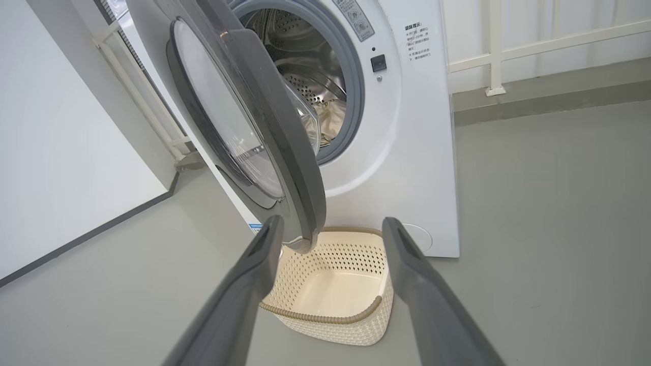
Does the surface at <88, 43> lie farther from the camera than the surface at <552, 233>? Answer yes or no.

yes

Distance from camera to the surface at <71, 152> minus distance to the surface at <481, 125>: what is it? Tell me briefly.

12.1 in farther.

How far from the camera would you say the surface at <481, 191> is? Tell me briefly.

27.2 in.

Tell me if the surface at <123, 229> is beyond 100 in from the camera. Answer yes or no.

no

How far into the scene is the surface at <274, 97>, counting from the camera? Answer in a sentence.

Its depth is about 7.8 in.

